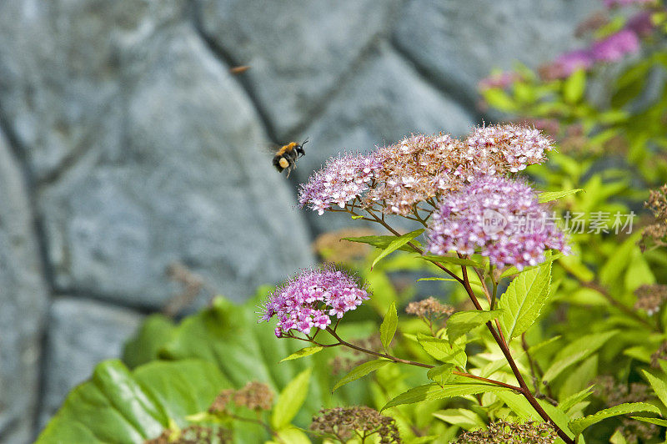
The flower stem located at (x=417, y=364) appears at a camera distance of 311 mm.
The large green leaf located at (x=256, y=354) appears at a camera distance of 542 mm.
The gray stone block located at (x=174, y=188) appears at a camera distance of 774 mm.
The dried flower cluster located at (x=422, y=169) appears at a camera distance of 310 mm.
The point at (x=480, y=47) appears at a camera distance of 759 mm.
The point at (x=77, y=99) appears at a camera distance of 749 mm.
